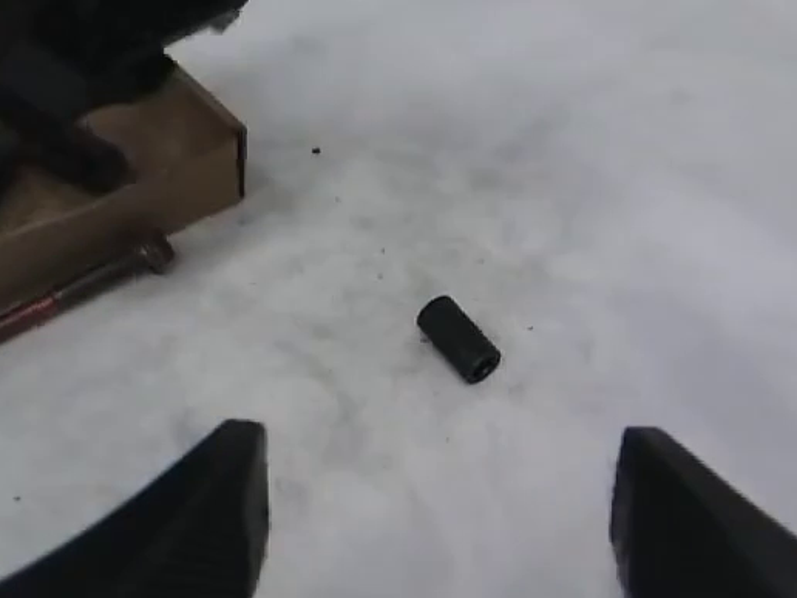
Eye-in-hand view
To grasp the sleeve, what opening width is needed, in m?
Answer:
0.019 m
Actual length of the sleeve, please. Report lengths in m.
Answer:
0.039 m
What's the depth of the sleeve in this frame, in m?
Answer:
0.300 m
